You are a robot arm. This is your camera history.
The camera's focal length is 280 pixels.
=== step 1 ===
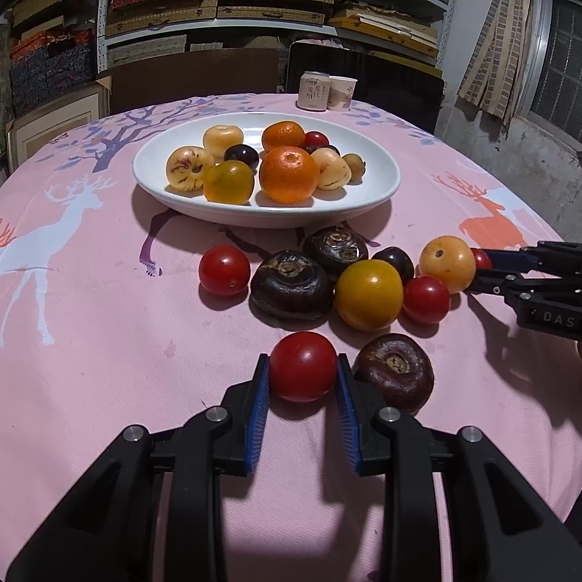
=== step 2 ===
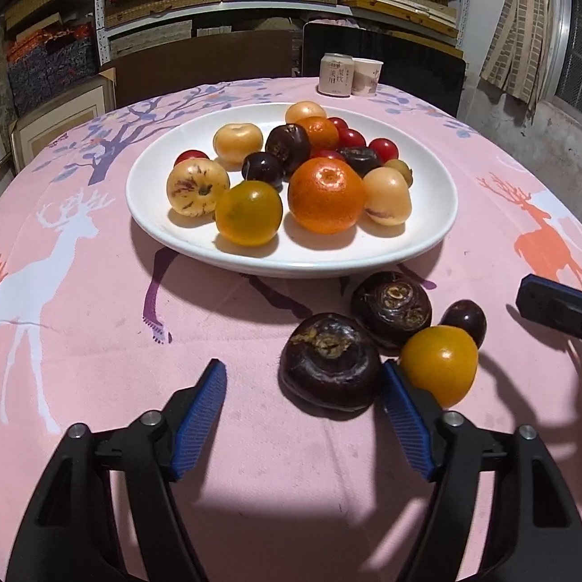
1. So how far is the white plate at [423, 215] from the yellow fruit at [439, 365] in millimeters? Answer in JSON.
{"answer_mm": 128}
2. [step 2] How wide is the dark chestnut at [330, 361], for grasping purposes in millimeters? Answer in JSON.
{"answer_mm": 43}
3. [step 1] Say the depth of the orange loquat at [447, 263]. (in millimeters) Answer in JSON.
{"answer_mm": 163}
